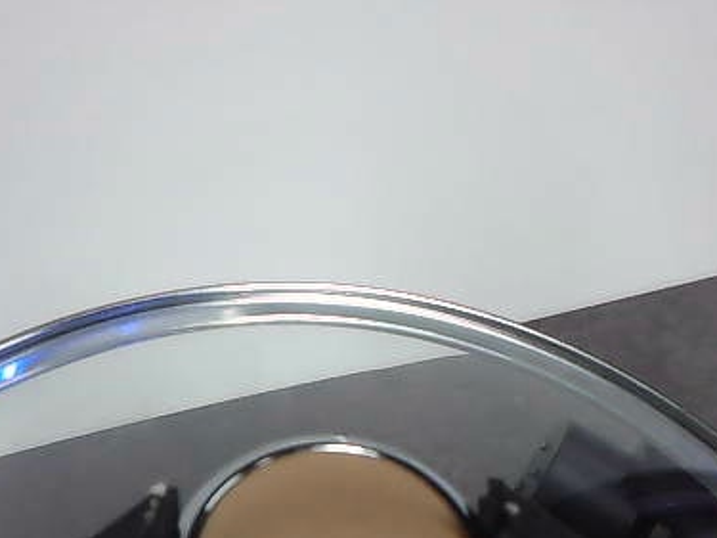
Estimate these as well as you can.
Pixel [167, 246] vs pixel [220, 291], which is nearer the lens? pixel [220, 291]
Which sits in front relative to the camera, pixel [43, 23] or pixel [695, 69]? pixel [43, 23]
How far are pixel [220, 291] and pixel [695, 69] from each other? 94.8 cm
what is distance of pixel [8, 343] to the camera 19.4 cm
